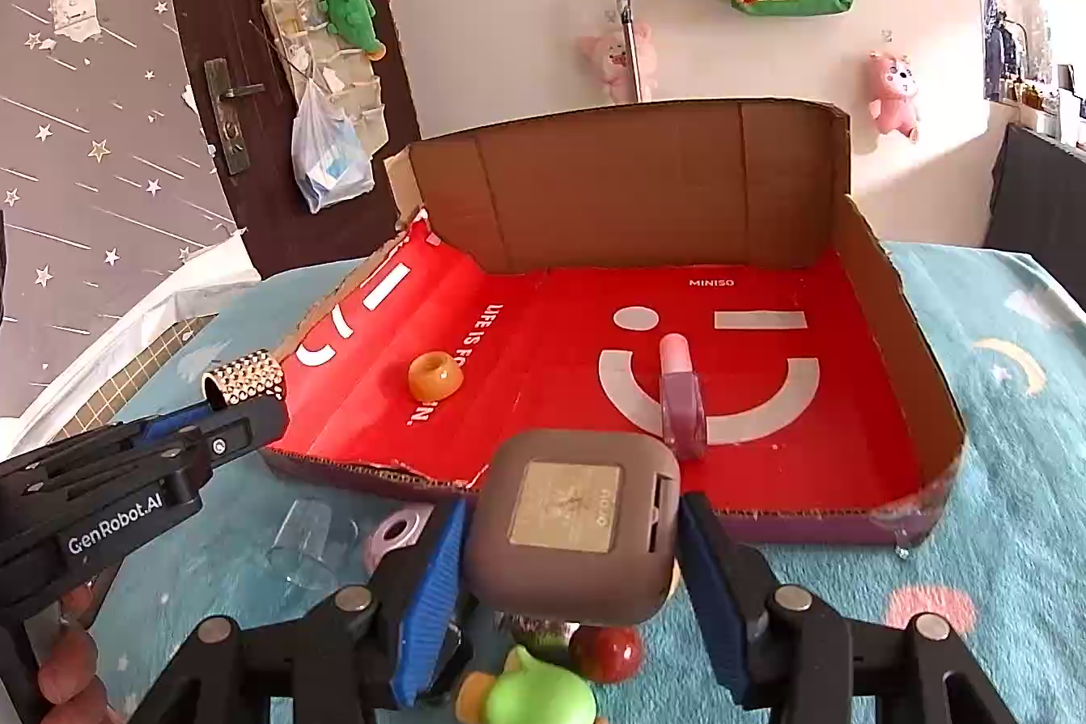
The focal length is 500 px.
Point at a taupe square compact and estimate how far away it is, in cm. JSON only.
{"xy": [570, 533], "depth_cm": 10.6}
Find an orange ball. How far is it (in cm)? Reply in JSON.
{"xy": [436, 376], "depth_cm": 31.0}
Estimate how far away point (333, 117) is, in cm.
91.1
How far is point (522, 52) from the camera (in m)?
1.195
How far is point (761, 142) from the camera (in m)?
0.314
